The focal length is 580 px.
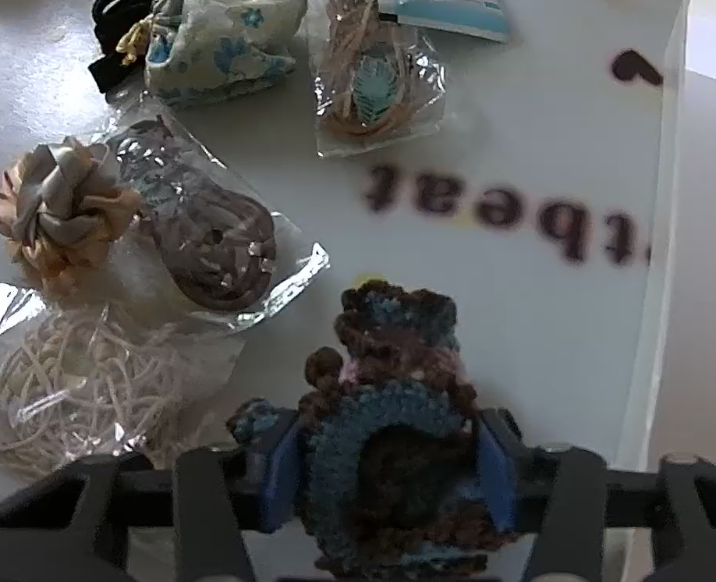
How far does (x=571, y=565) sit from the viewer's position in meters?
0.06

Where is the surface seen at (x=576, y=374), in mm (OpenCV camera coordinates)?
(78, 30, 196)

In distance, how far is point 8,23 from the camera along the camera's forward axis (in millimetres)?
338

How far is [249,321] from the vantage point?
203 mm

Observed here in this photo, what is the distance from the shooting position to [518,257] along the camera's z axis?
21.7 cm

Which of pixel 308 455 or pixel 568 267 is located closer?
pixel 308 455

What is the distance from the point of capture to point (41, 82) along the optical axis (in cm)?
30.0

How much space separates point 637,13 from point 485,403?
232mm

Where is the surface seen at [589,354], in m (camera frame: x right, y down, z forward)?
(0.083, 0.023, 0.198)

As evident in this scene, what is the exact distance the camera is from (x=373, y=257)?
225 mm

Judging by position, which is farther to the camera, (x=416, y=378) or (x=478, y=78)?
(x=478, y=78)

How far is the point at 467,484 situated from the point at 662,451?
96 mm

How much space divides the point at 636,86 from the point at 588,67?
26mm

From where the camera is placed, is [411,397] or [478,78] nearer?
[411,397]

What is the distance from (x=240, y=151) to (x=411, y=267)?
3.82 inches

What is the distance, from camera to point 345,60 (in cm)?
24.5

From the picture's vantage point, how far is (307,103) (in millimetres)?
261
